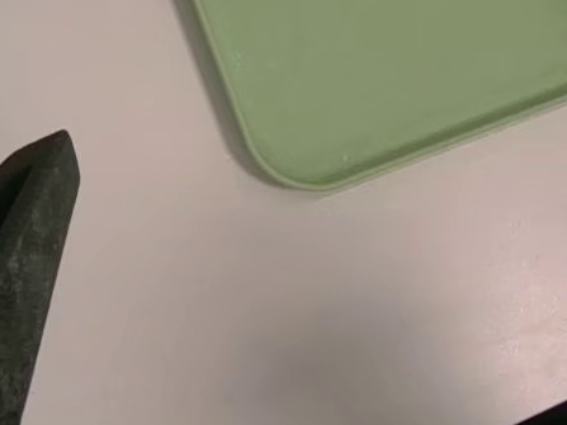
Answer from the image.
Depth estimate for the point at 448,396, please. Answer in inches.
About 15.5 inches.
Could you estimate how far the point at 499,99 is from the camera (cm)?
About 40.5 centimeters.
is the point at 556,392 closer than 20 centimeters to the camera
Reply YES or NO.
NO.
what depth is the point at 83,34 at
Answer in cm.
About 37.3 centimeters.
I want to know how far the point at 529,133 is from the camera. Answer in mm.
About 408 millimeters.
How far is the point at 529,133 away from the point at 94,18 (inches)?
About 8.6 inches.
